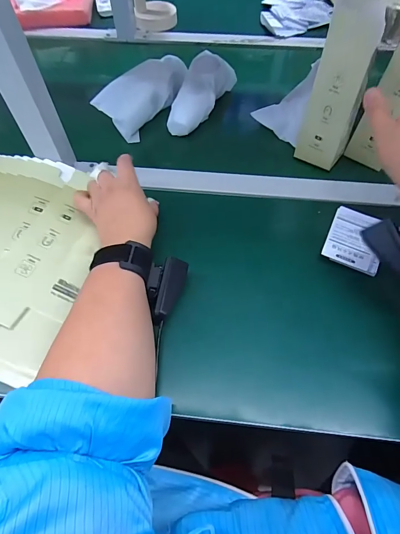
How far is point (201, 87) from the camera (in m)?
0.525
